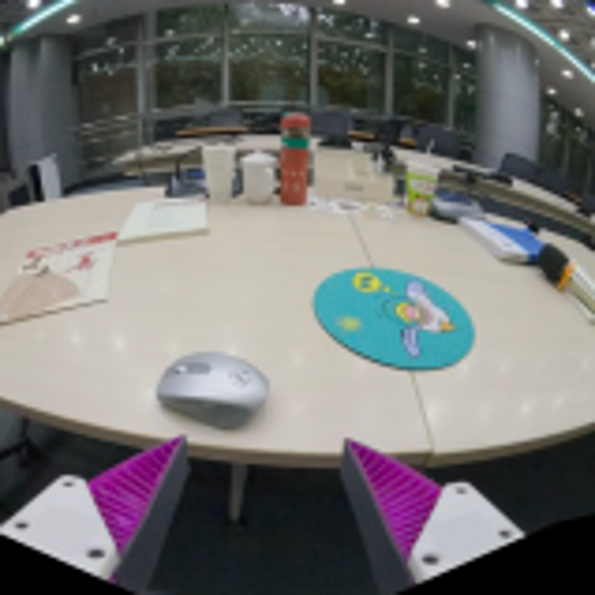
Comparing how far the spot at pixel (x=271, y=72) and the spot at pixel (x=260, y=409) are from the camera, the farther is the spot at pixel (x=271, y=72).
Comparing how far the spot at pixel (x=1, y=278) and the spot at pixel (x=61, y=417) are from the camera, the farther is the spot at pixel (x=1, y=278).
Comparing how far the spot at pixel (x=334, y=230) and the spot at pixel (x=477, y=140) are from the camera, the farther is the spot at pixel (x=477, y=140).
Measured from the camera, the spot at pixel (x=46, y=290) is 402 mm away.
